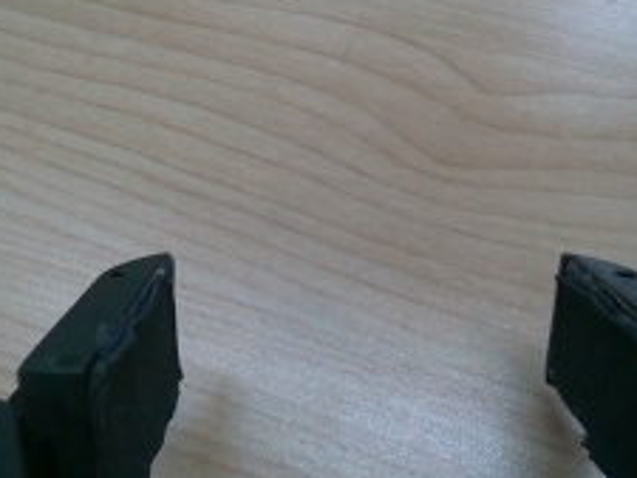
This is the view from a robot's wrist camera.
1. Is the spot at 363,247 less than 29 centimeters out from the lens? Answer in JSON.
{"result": true}
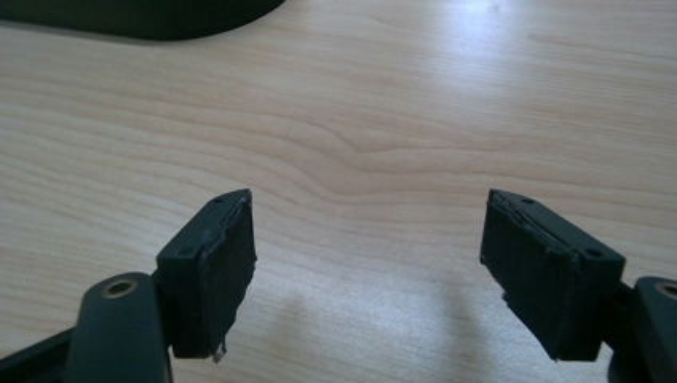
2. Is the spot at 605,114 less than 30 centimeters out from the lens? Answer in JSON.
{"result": true}
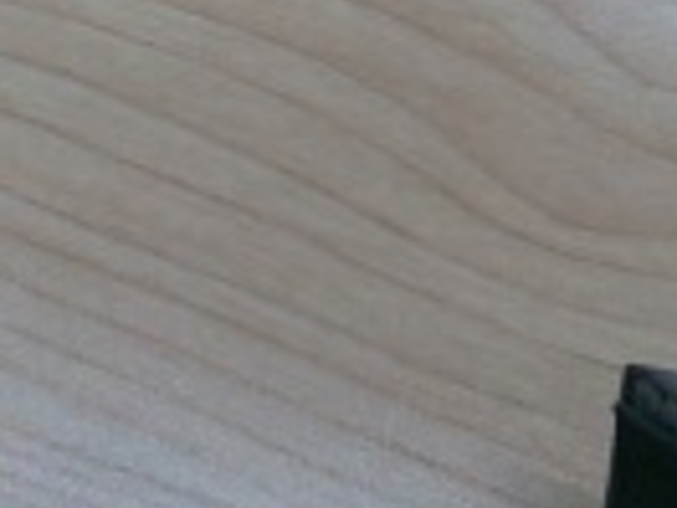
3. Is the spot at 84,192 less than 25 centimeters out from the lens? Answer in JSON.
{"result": true}
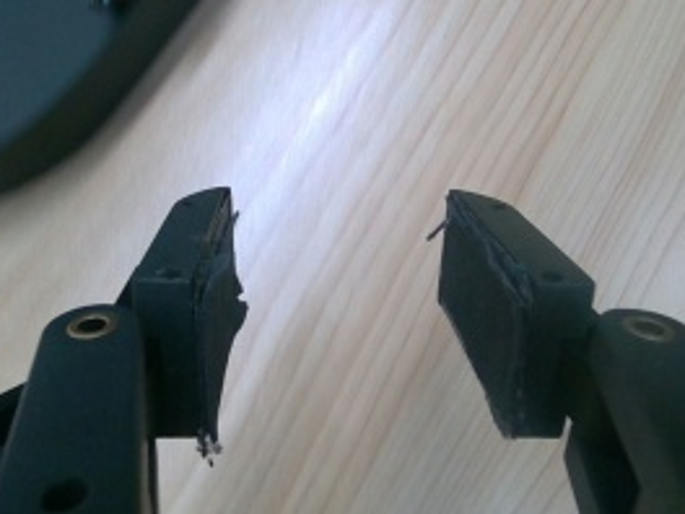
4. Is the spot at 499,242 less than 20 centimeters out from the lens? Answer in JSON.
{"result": true}
